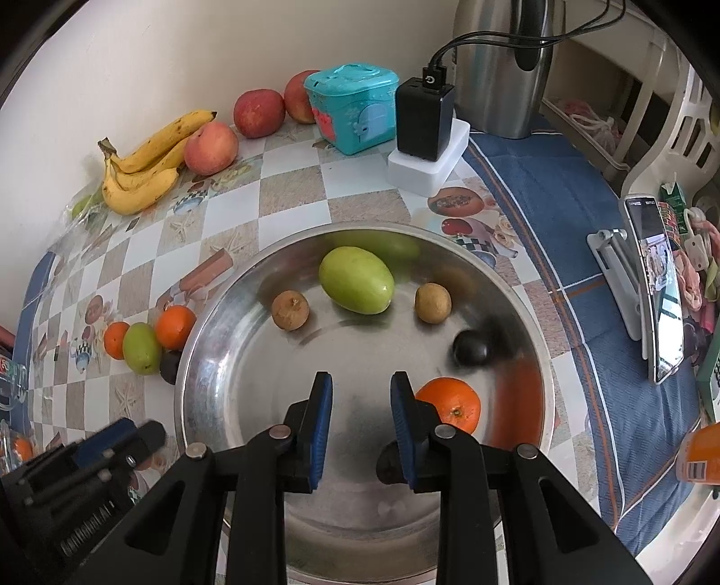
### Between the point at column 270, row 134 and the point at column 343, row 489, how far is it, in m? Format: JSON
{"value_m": 0.401}

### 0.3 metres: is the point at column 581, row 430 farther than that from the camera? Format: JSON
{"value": false}

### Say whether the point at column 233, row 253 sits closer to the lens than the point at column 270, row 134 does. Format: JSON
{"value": true}

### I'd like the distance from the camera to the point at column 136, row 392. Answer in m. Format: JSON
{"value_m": 0.185}

